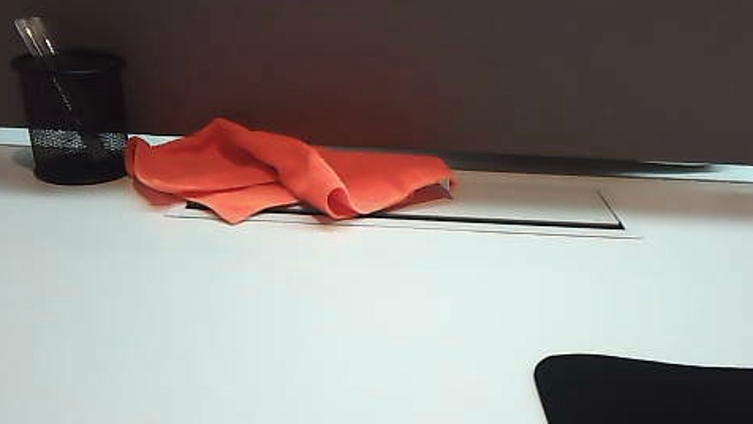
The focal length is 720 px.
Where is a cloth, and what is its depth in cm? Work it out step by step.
Location: (279, 171)
Edges: (127, 153), (417, 204)
Size in pixels = √((417 - 127)² + (204 - 153)²) = 294 px
Real size ≈ 26.6 cm
Depth = focal length × real size / size in pixels = 720 × 26.6 / 294 = 65.1 cm
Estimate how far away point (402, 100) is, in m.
0.69
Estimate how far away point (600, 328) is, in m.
0.47
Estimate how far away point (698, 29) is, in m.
0.66
